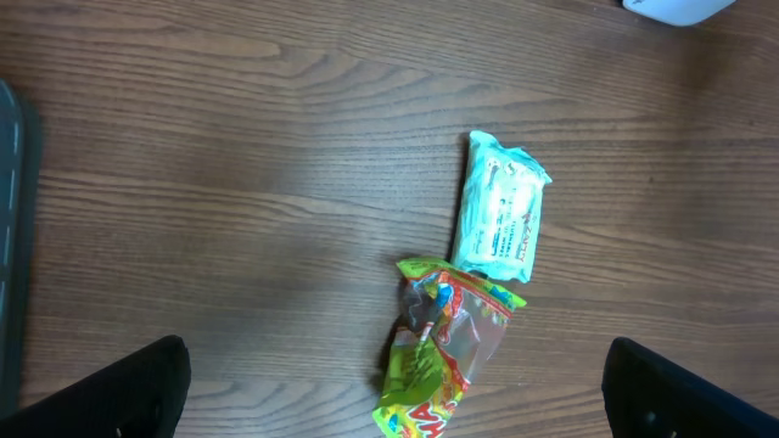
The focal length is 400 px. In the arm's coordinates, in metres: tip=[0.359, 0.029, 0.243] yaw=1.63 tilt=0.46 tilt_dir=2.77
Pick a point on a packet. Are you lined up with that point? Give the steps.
Packet: pixel (506, 178)
Spot straight below the gripper: (328, 247)
Offset right in the image ≈ 0.147 m
Offset up in the image ≈ 0.061 m
Image right, in the arm's axes = (cos(yaw), sin(yaw)) = (cos(1.63), sin(1.63)) = (-0.059, 0.998)
Image up, in the arm's axes = (-sin(yaw), cos(yaw)) = (-0.998, -0.059)
Move = offset right × image right + offset up × image up = 0.147 × (-0.059, 0.998) + 0.061 × (-0.998, -0.059) = (-0.070, 0.143) m
New position = tip + move = (0.359, 0.029) + (-0.070, 0.143) = (0.289, 0.172) m
Length of the move = √((-0.070)² + 0.143²) = 0.159 m
Lined up (within 0.02 m)? 0.159 ≥ 0.02, so no
